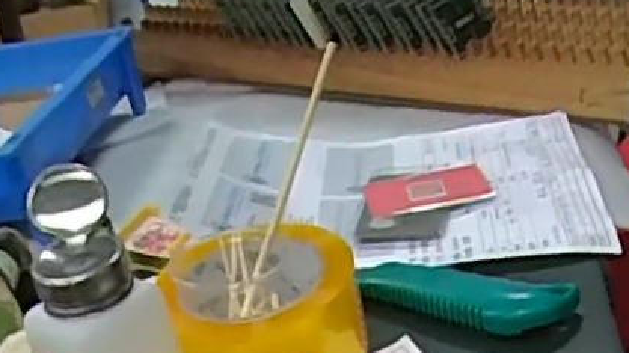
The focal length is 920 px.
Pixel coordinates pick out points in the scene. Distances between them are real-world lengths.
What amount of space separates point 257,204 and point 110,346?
0.253m

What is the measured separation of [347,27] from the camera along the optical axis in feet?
2.543

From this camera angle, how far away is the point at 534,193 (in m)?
0.617

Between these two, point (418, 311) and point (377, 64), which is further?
point (377, 64)

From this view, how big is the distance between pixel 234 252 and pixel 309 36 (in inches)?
13.47

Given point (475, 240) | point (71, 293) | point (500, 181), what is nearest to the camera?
point (71, 293)

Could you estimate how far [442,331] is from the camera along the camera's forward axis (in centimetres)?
50.5

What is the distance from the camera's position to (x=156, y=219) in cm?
65.1

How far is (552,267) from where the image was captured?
0.543 meters

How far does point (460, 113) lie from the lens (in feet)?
2.463

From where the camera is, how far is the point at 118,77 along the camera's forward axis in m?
0.841

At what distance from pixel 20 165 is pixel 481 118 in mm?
352

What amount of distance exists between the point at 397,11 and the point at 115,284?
0.426m

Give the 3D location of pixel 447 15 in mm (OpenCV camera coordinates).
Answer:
(109, -132, 756)

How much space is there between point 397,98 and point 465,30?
0.081 metres

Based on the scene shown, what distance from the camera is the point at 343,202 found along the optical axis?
0.668 m

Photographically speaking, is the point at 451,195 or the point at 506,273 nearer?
the point at 506,273

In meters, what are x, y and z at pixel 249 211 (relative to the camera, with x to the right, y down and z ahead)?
(-0.044, 0.024, 0.628)

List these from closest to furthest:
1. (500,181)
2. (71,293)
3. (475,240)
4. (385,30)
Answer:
(71,293) → (475,240) → (500,181) → (385,30)

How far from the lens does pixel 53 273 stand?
15.22 inches

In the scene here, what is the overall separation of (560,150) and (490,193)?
0.075 meters

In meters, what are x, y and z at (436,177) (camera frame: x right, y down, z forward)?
(0.087, 0.001, 0.651)

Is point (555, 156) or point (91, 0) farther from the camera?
point (91, 0)
